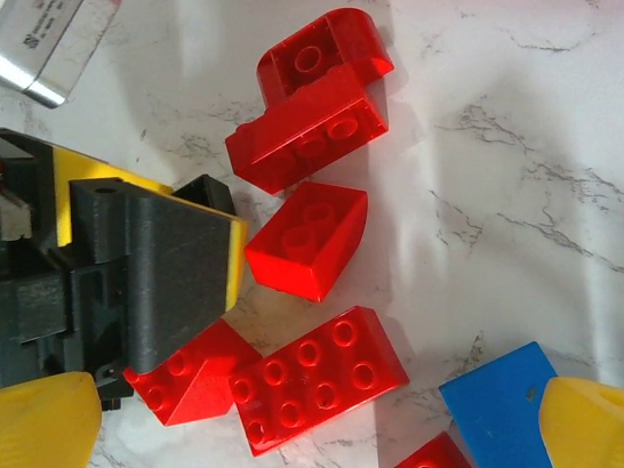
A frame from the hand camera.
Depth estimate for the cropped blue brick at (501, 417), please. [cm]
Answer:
I'd estimate 12.5 centimeters.
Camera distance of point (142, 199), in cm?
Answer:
Roughly 12.8 centimeters from the viewpoint.
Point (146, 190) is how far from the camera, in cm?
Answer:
Depth: 13.8 centimeters.
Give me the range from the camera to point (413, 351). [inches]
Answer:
6.8 inches from the camera.
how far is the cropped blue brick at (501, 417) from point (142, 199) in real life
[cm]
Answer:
Straight line: 11.8 centimeters.
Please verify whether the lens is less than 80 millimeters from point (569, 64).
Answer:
No.
